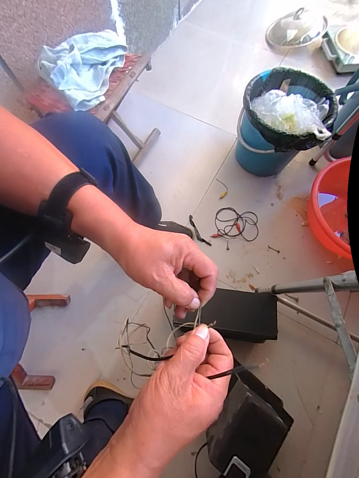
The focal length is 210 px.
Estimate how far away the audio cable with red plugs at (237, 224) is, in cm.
77.5
